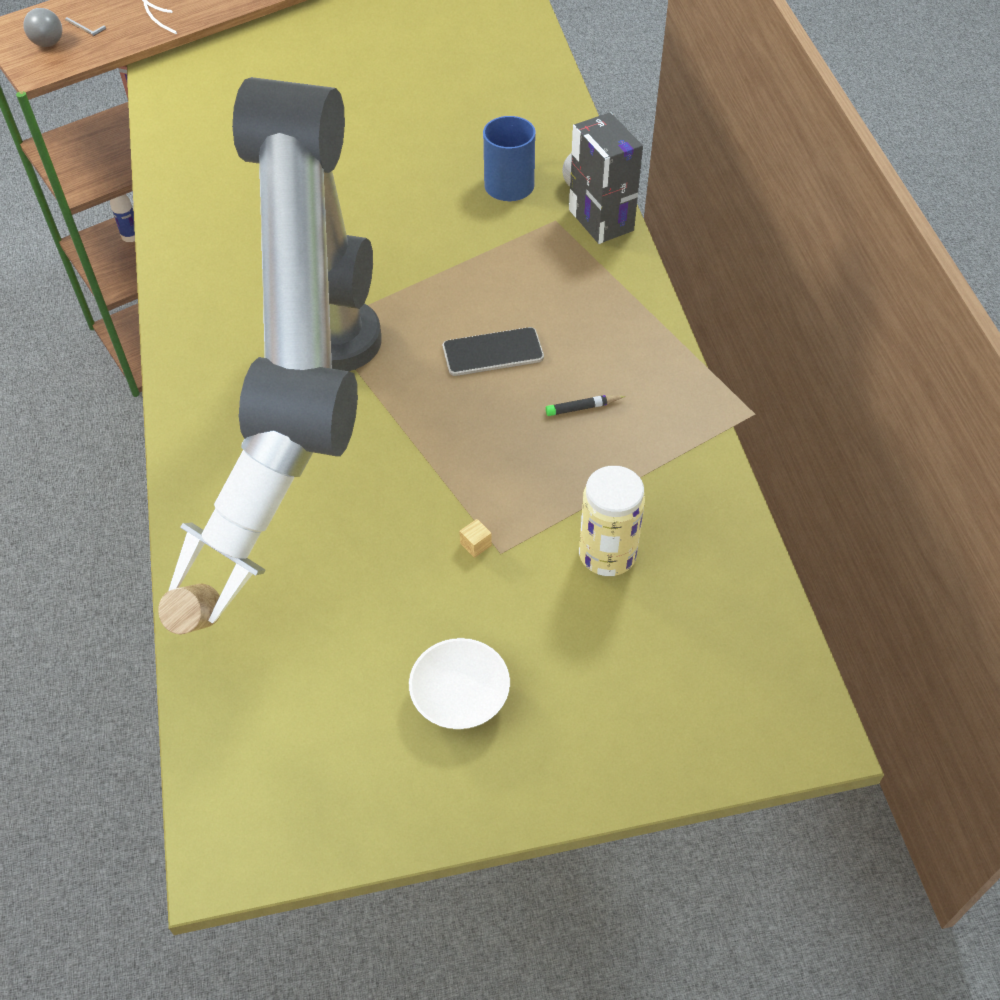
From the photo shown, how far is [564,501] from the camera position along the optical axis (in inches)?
63.13

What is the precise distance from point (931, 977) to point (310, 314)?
4.937 feet

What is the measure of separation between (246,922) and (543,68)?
160.9 centimetres

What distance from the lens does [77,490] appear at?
2591mm

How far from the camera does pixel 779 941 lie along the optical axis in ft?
6.597

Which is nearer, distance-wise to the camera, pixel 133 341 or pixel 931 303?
pixel 931 303

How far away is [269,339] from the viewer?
1340 millimetres

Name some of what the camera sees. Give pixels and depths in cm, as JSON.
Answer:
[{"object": "block", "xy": [475, 538], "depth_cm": 153.4}, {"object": "mug", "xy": [509, 163], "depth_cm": 191.0}]

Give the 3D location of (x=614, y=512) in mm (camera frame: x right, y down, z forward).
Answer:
(136, 15, 1419)

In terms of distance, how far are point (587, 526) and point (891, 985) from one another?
1.064m

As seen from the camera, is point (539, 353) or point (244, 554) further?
point (539, 353)

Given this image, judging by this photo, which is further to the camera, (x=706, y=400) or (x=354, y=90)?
(x=354, y=90)

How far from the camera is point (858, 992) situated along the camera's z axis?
77.21 inches

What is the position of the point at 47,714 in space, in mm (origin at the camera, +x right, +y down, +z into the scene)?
(-864, 409, 2273)

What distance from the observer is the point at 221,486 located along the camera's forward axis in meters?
1.625

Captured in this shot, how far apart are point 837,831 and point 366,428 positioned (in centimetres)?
113.9

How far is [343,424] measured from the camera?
4.403 feet

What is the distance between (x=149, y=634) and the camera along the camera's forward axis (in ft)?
7.793
